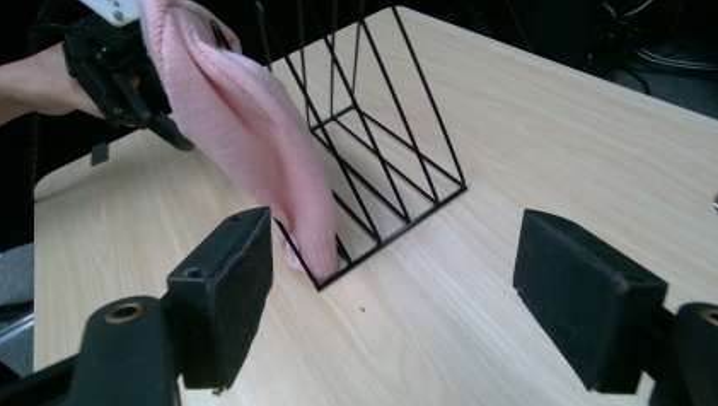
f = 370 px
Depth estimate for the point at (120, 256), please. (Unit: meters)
about 0.365 meters

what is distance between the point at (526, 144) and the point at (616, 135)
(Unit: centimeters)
about 8.1 centimeters

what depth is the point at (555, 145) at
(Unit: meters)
about 0.354 meters

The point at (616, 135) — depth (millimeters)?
about 348 millimeters

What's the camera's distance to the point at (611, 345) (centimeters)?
about 6.7 centimeters

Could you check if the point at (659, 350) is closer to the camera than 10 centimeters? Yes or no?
yes

